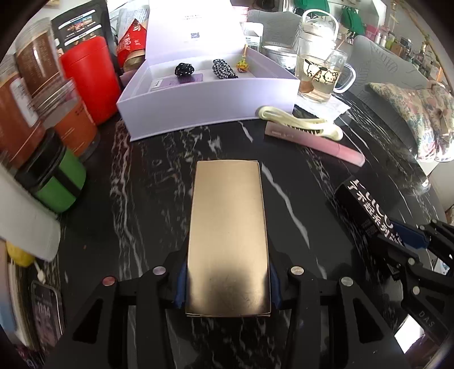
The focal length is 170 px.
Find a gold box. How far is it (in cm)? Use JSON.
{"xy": [227, 282], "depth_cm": 7.9}
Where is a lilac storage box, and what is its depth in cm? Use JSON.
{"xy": [229, 98], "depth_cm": 18.0}
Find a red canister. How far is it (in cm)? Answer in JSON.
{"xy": [98, 82], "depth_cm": 17.3}
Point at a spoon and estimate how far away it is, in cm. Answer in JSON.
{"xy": [306, 86], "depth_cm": 22.9}
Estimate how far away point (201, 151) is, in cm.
18.0
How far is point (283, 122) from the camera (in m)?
0.195
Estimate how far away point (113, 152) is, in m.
0.186
